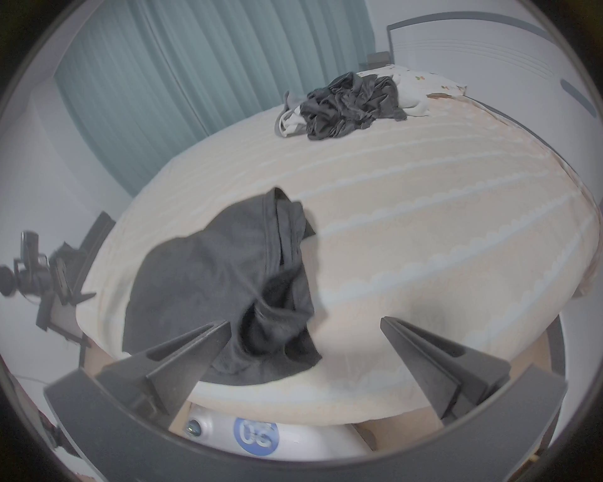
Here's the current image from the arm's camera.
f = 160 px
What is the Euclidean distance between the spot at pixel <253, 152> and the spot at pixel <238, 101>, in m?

1.276 meters

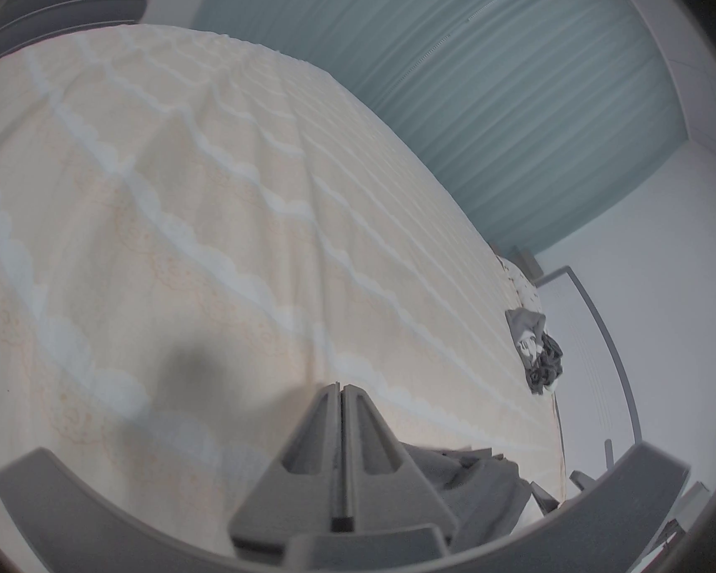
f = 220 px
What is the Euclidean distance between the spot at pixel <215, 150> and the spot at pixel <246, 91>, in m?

0.170 meters

